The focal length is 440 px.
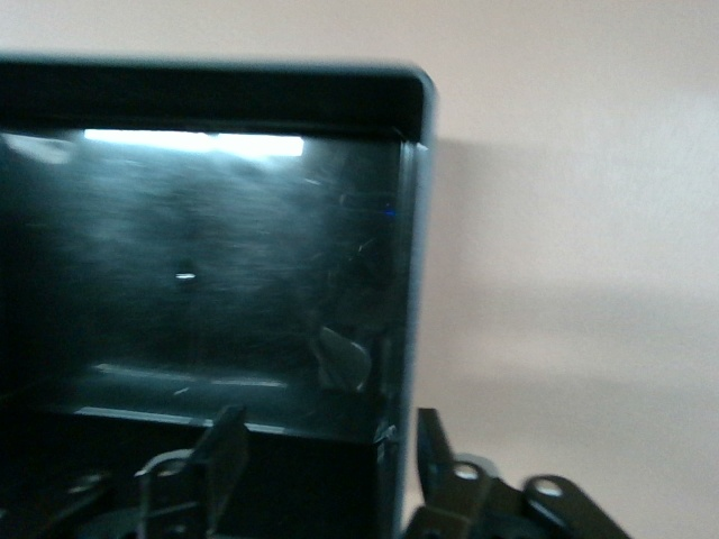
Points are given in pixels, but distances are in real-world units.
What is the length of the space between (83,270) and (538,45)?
1.154 feet

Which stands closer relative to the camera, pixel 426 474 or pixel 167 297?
pixel 426 474

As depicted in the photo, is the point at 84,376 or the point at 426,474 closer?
the point at 426,474

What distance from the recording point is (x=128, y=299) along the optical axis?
0.314 meters

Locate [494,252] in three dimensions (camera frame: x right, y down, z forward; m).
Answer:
(0.091, -0.013, 0.299)

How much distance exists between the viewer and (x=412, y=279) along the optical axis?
198 millimetres

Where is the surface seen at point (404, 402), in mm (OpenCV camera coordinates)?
(20, 62, 206)

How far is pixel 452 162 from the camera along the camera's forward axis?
0.967 feet

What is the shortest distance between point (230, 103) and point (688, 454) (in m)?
0.384

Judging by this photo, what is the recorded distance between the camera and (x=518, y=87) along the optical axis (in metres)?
0.284

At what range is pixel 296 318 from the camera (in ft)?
0.995

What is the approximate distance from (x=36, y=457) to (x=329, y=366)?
0.198 metres

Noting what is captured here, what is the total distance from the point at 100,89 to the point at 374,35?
0.559ft

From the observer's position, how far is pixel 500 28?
0.921 ft

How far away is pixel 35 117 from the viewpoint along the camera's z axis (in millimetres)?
293

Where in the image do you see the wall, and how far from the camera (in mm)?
[573, 247], 294 mm

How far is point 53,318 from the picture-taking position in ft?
1.057
